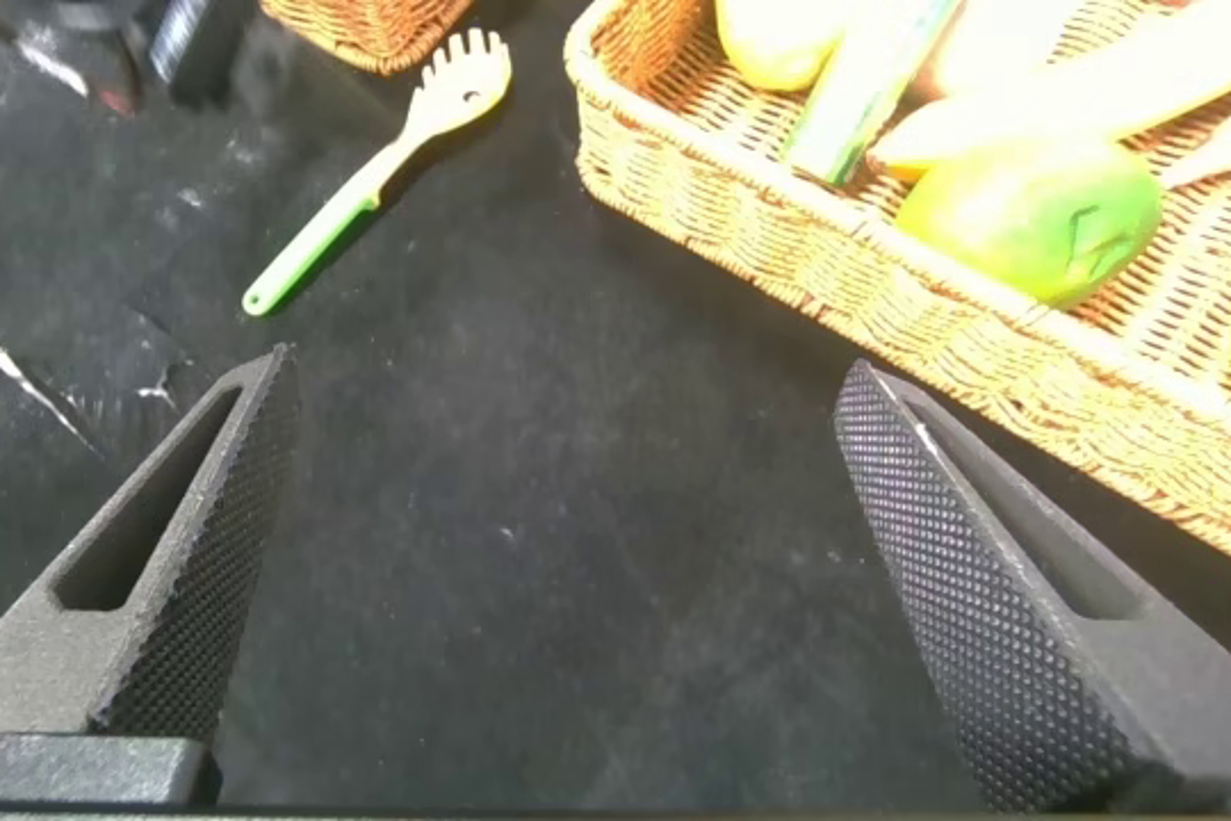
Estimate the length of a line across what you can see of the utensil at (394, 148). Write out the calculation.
Physical span ≈ 18.0 cm
Opposite edges: (244, 299), (501, 42)
Apparent span = √((501 − 244)² + (299 − 42)²) = 363 px
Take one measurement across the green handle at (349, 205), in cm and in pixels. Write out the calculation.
Physical span ≈ 10.9 cm
Opposite edges: (244, 308), (409, 147)
Apparent span = √((409 − 244)² + (308 − 147)²) = 231 px
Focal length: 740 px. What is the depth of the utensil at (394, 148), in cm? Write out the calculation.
Distance from the camera = focal length × physical span / apparent span = 740 × 18.0 / 363 = 36.7 cm
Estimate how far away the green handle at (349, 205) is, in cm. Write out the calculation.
Distance from the camera = focal length × physical span / apparent span = 740 × 10.9 / 231 = 34.9 cm
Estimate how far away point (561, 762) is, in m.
0.259
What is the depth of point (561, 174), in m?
0.344
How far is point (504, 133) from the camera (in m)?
0.357
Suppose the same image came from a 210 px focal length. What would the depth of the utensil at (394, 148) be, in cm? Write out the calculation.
Distance from the camera = focal length × physical span / apparent span = 210 × 18.0 / 363 = 10.4 cm
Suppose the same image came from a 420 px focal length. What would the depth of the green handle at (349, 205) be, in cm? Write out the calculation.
Distance from the camera = focal length × physical span / apparent span = 420 × 10.9 / 231 = 19.8 cm
